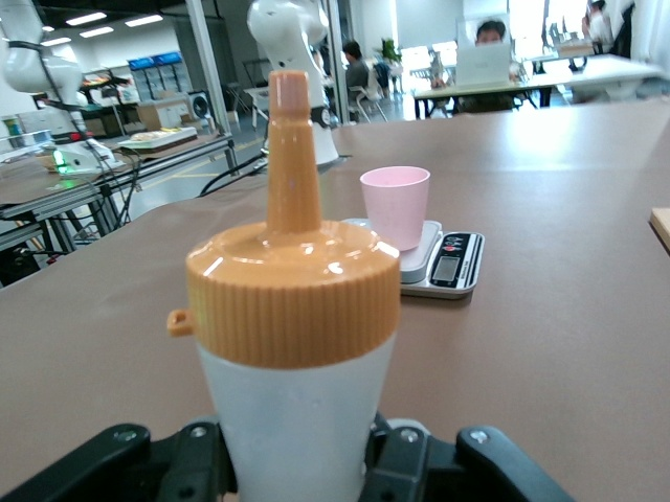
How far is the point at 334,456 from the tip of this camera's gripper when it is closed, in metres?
0.075

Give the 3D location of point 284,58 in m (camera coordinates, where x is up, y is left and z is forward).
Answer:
(0.452, 0.124, 0.935)

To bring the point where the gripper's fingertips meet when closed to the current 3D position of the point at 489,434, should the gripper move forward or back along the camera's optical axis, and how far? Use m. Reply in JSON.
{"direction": "back", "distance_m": 0.051}

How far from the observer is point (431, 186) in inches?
31.37

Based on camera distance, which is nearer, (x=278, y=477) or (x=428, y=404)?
(x=278, y=477)

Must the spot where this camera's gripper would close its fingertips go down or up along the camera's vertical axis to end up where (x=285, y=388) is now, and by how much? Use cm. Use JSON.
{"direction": "up", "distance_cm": 3.3}

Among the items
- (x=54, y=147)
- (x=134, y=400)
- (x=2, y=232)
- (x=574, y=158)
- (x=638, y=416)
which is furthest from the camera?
(x=54, y=147)

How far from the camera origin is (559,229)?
1.820ft

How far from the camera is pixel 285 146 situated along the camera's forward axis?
0.089 metres

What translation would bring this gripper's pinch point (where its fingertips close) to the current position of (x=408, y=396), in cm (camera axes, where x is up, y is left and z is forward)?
(-5.4, -6.7, 15.4)

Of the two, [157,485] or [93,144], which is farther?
[93,144]

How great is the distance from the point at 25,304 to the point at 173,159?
1228 mm

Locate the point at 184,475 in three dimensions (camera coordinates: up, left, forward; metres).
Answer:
(-0.052, 0.035, 0.093)

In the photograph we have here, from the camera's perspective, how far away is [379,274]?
0.081 metres

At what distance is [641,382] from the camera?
0.993 ft

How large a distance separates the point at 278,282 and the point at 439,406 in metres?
0.272

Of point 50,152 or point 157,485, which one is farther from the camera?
point 50,152

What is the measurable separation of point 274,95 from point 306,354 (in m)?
0.055

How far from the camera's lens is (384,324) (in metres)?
0.084

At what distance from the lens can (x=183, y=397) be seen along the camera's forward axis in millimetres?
349

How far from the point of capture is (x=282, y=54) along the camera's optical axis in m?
0.930

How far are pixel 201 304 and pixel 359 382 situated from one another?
0.119 feet

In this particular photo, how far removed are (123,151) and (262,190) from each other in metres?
1.062

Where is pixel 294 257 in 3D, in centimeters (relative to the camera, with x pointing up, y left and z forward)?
(-0.1, 0.9, 8.1)

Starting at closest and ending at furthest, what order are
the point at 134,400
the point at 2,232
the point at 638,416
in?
the point at 638,416, the point at 134,400, the point at 2,232

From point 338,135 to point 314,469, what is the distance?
147.1cm

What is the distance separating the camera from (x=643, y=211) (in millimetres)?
574
